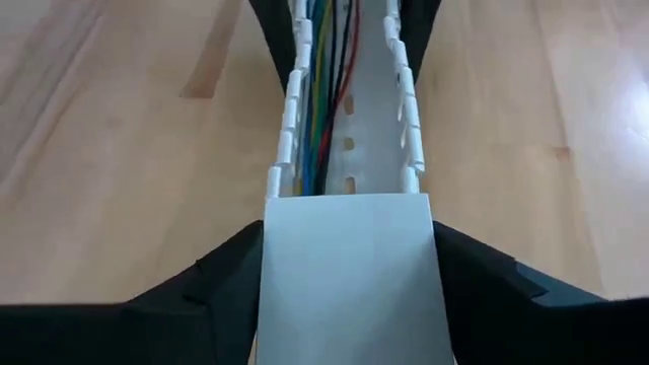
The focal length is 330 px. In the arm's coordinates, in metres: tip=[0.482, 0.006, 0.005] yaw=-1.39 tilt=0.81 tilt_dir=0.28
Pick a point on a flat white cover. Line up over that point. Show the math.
Flat white cover: at (349, 265)
Spot straight below the gripper: (355, 239)
Gap right in the picture ≈ -0.002 m
Gap up in the picture ≈ -0.011 m
Picture right, in the arm's axes = (cos(yaw), sin(yaw)) = (cos(-1.39), sin(-1.39)) = (0.180, -0.984)
Picture up, in the arm's axes = (-sin(yaw), cos(yaw)) = (0.984, 0.180)
Move = gap right · picture right + gap up · picture up = -0.002 · (0.180, -0.984) + (-0.011) · (0.984, 0.180) = (-0.011, 0.000) m
Target = tip + move = (0.482, 0.006) + (-0.011, 0.000) = (0.471, 0.006) m
Distance to move = √((-0.011)² + 0.000²) = 0.011 m
Lined up already (within 0.02 m)? 0.011 < 0.02, so yes
